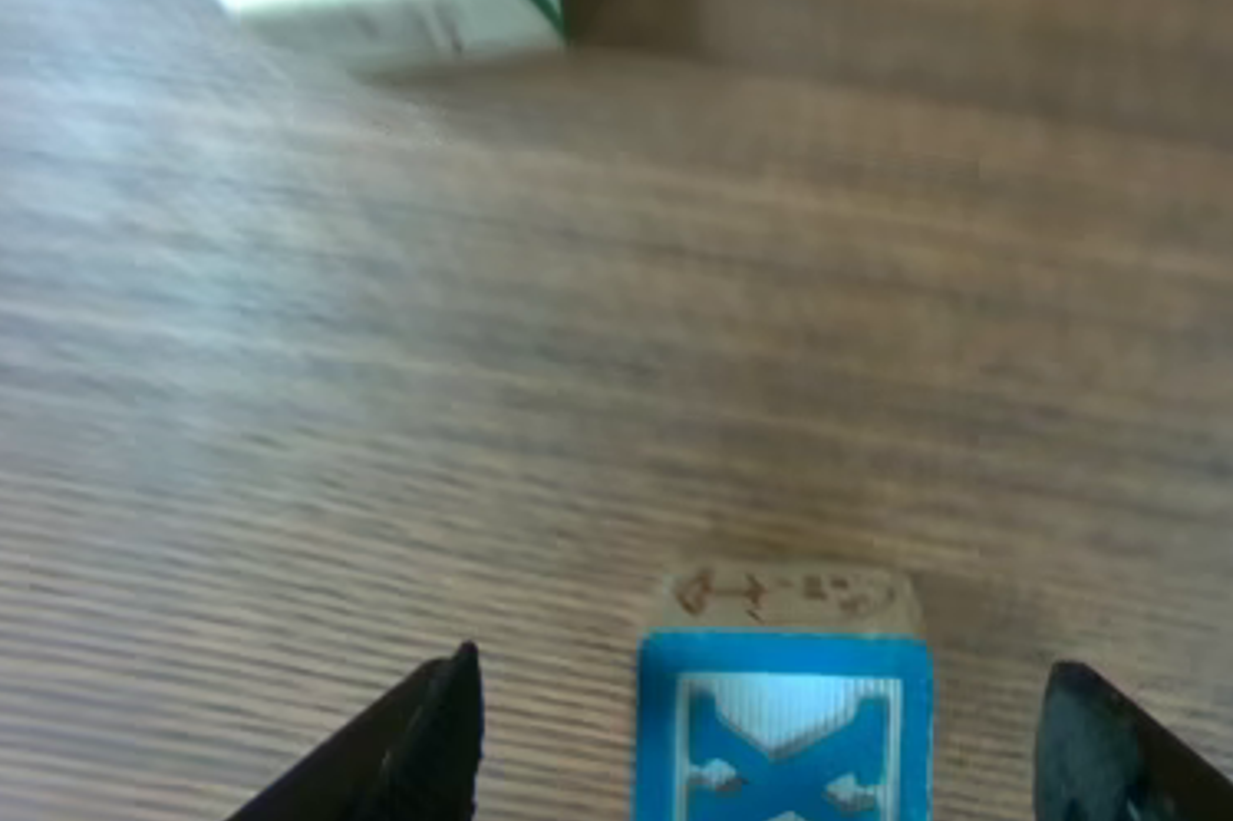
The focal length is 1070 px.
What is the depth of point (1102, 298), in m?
0.136
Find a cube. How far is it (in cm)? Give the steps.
Position in the image: (786, 684)
Edges: (637, 740), (931, 740)
Size in pixels = 931 - 637 = 294 px
Physical size: about 2.8 cm
Depth = focal length * physical size / size in pixels = 1070 * 2.8 / 294 = 10.2 cm
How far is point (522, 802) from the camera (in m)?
0.138
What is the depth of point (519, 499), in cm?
13.8
